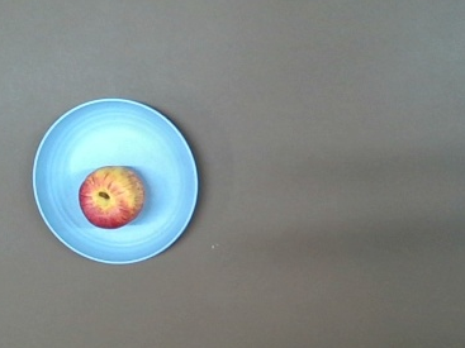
Input: Would the blue plate near <103, 132> take up more room on the table than the apple? Answer in JSON.
Output: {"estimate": "yes"}
Input: Suppose the right arm holds the apple and the left arm holds the blue plate near <103, 132>, each across its width. Which arm has its fingers farther apart, left arm or right arm? Answer in JSON.
Output: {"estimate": "left arm"}
Input: Turning the camera which way, left or right, would fail to move the apple toward the centre of the frame? Answer in JSON.
Output: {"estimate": "right"}
